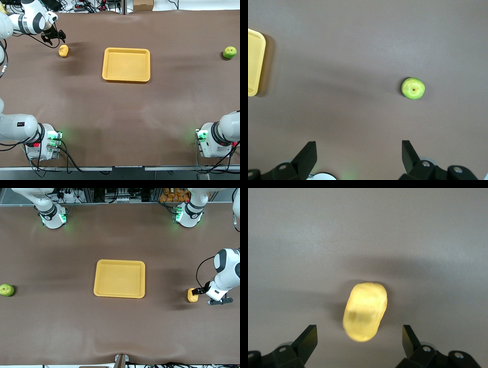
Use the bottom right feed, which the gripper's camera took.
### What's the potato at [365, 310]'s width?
5.3 cm.

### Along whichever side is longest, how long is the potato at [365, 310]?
8.5 cm.

